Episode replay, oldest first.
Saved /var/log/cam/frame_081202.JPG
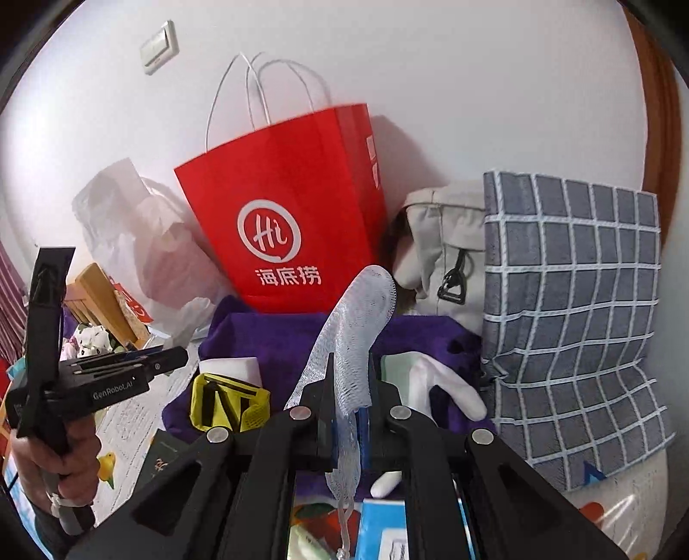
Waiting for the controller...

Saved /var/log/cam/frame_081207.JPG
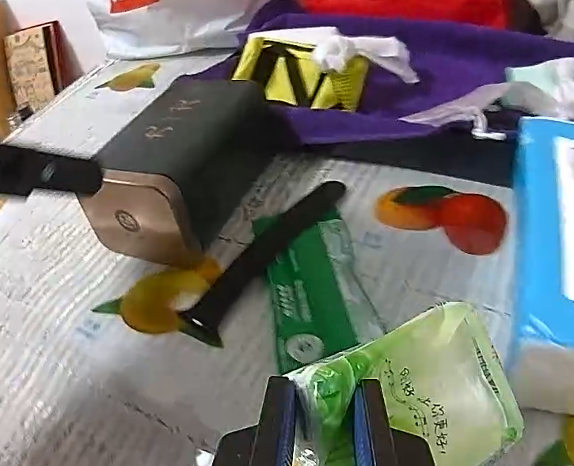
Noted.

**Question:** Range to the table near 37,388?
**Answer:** It's roughly 237 mm from the lens.

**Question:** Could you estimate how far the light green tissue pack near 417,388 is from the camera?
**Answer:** About 131 mm.

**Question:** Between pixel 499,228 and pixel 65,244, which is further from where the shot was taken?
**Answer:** Pixel 65,244 sits farther back.

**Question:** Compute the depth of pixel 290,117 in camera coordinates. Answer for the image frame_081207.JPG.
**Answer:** Roughly 332 mm from the viewpoint.

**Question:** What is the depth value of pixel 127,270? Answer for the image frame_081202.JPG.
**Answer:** Looks like 277 mm.

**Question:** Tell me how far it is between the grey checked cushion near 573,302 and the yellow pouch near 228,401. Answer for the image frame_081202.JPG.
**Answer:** About 378 mm apart.

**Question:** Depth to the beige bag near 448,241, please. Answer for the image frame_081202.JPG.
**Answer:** Around 265 mm.

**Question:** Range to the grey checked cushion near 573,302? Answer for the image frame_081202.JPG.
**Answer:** Estimated at 187 mm.

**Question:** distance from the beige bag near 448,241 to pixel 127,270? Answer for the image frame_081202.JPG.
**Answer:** About 421 mm apart.

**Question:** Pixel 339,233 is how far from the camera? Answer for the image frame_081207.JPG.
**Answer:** Roughly 287 mm from the viewpoint.

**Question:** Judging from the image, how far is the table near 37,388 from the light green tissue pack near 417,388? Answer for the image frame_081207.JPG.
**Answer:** I'd say 211 mm.

